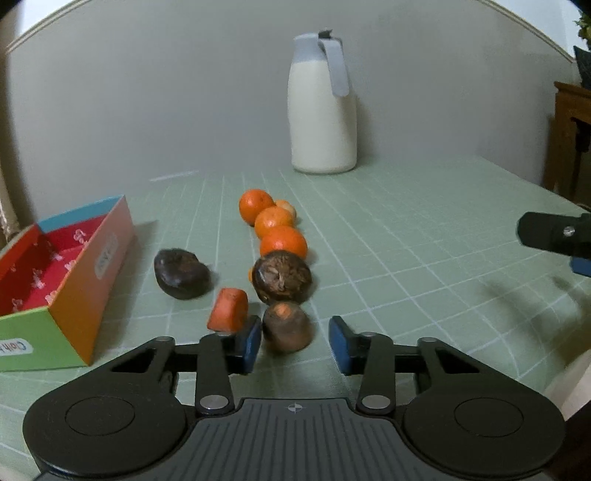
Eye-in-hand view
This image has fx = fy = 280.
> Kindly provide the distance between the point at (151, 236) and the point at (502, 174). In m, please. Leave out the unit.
0.743
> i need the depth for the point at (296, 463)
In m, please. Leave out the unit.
0.042
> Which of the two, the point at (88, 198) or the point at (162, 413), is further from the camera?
point at (88, 198)
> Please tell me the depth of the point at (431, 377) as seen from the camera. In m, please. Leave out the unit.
0.069
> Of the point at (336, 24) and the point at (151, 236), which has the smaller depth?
point at (151, 236)
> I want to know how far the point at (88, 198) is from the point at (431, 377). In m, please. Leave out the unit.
0.762
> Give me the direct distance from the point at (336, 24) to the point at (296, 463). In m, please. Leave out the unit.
0.707
